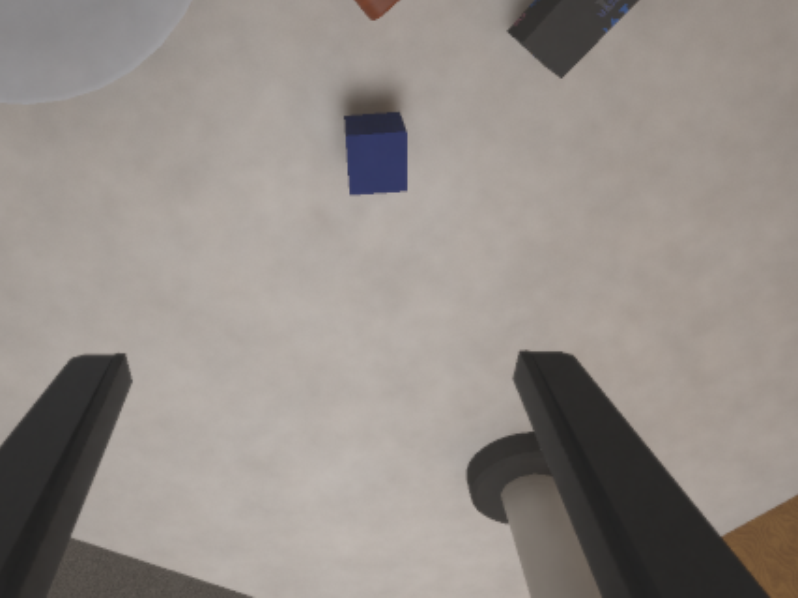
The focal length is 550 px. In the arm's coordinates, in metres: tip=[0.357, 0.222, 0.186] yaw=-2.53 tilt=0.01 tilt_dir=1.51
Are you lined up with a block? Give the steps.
Block: pixel (376, 154)
Going straight down, the gripper lands at: (325, 55)
Error right in the picture ≈ 0.025 m
Error up in the picture ≈ -0.039 m
Picture right, in the arm's axes = (cos(yaw), sin(yaw)) = (cos(-2.53), sin(-2.53)) = (-0.819, -0.574)
Picture up, in the arm's axes = (-sin(yaw), cos(yaw)) = (0.574, -0.819)
Move = error right × picture right + error up × picture up = 0.025 × (-0.819, -0.574) + (-0.039) × (0.574, -0.819) = (-0.043, 0.018) m
New position = tip + move = (0.357, 0.222) + (-0.043, 0.018) = (0.314, 0.240) m
Distance to move = √((-0.043)² + 0.018²) = 0.047 m
Lined up (within 0.02 m)? 0.047 ≥ 0.02, so no
